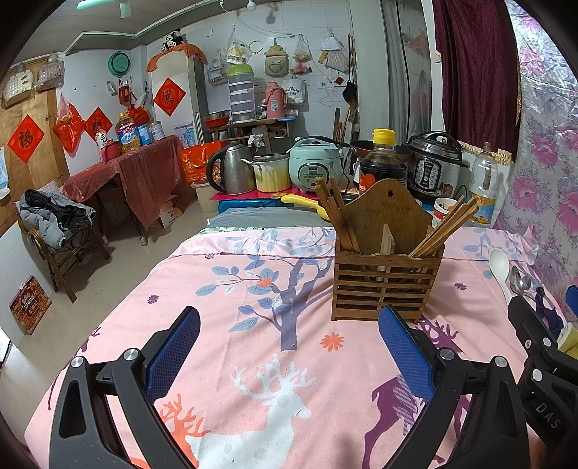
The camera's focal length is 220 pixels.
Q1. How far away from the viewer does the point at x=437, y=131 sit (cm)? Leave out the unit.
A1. 69.1

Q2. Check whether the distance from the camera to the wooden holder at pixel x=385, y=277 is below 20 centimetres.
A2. no

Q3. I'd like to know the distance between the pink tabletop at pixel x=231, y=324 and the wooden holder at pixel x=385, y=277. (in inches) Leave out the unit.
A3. 9.1

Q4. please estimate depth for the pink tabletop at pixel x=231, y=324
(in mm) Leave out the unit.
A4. 313

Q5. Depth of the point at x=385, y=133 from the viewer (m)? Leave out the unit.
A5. 0.269

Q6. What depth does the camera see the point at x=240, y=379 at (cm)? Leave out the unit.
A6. 23.2

